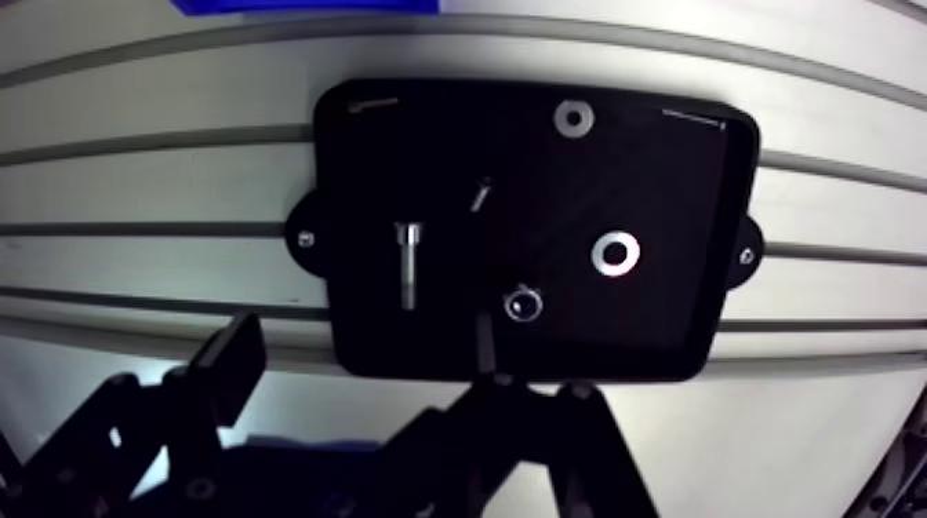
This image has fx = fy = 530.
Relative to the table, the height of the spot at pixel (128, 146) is 0 cm.
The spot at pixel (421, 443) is 17 cm above the table.
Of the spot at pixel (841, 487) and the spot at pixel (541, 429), the spot at pixel (841, 487) is lower.
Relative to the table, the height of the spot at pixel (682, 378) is 2 cm.
